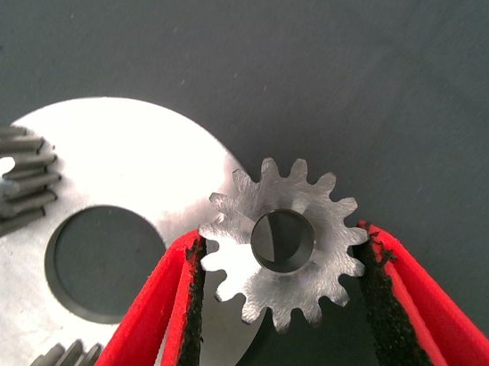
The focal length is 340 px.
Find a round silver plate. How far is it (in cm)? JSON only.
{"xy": [133, 156], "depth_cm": 13.8}
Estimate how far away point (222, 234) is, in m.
0.082
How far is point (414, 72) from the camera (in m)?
0.151
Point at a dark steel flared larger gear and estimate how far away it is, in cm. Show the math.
Location: (283, 292)
Endpoints: (259, 183), (314, 324)
Apparent size = √((314 − 259)² + (324 − 183)²) = 151 px
Real size ≈ 3.5 cm
Distance = focal length × real size / apparent size = 340 × 3.5 / 151 = 7.9 cm
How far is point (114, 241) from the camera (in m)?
0.143
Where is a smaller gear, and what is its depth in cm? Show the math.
Location: (6, 178)
Endpoints: (10, 126), (10, 231)
Apparent size = 231 − 126 = 105 px
Real size ≈ 3.7 cm
Distance = focal length × real size / apparent size = 340 × 3.7 / 105 = 12.0 cm
